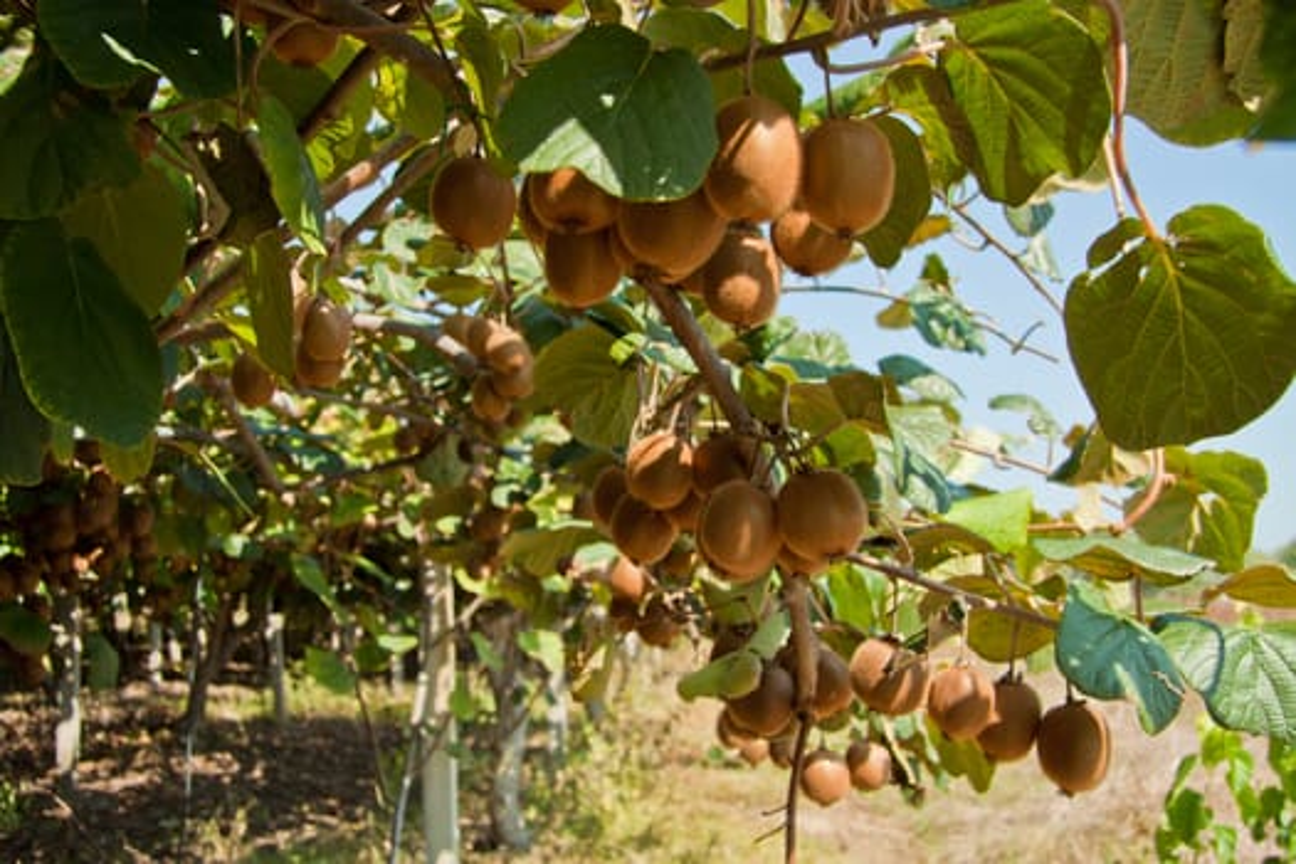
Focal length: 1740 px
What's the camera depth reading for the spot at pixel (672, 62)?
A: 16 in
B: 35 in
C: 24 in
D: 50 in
B
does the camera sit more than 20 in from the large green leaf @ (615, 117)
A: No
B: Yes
B
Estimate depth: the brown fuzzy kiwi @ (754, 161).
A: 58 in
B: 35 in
B
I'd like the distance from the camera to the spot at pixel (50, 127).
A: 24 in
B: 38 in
B
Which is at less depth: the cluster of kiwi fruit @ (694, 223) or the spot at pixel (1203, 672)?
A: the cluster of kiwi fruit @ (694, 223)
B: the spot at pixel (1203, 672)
A
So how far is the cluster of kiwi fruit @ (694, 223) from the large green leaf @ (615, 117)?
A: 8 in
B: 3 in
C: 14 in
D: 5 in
B
